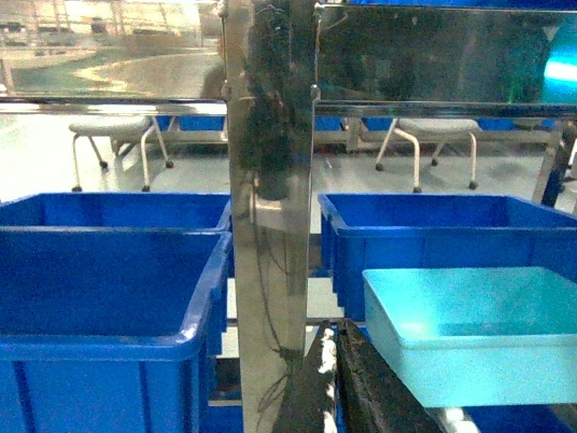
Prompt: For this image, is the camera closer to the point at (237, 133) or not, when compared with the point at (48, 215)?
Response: Yes

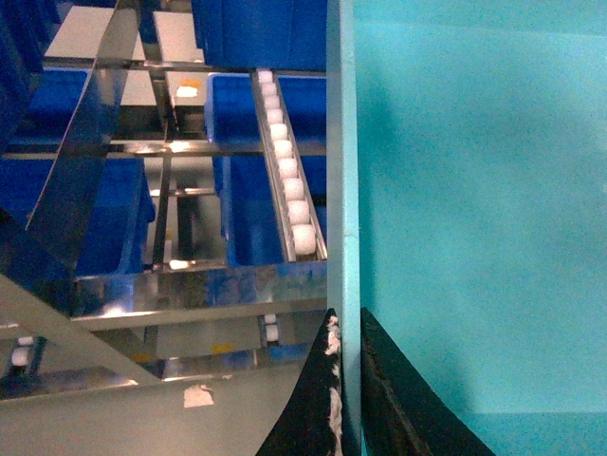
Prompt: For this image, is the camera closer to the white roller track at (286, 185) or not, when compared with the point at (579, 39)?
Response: No

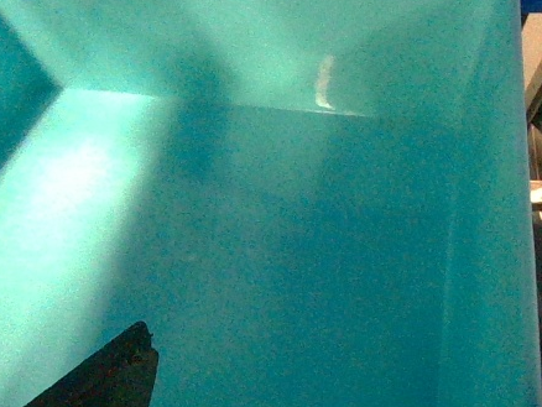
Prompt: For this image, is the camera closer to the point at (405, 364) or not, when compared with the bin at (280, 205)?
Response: Yes

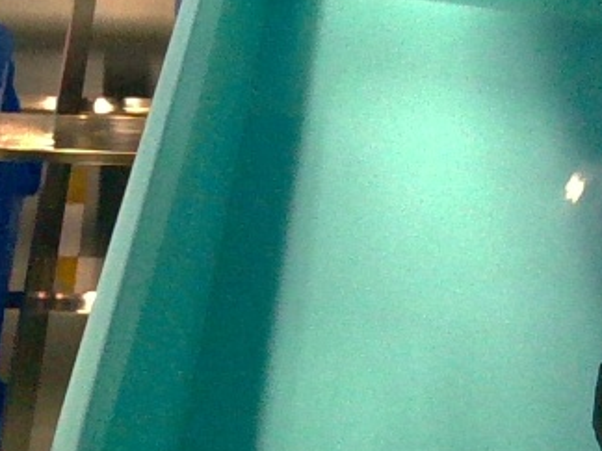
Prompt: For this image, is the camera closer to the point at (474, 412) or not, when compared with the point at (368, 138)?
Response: Yes

